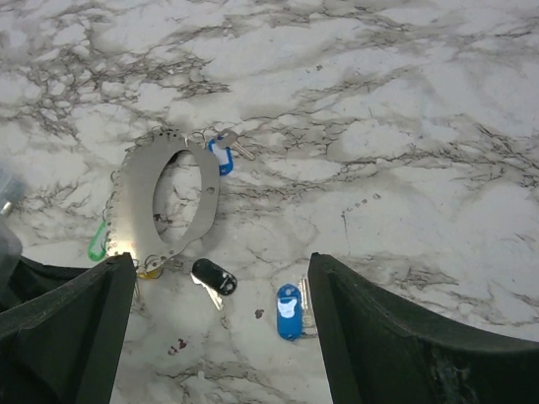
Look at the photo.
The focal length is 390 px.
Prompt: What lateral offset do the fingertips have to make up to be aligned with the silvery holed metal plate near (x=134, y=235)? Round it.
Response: Lining my fingers up with the silvery holed metal plate near (x=134, y=235) takes a sideways move of 10 centimetres left.

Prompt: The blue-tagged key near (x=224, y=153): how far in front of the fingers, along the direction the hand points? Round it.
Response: In the pointing direction, the distance still to close between the jaws and the blue-tagged key near (x=224, y=153) is 25 centimetres.

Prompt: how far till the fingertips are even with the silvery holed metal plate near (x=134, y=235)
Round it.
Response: Projected onto the approach axis, the distance from the fingertips to the silvery holed metal plate near (x=134, y=235) comes to 16 centimetres.

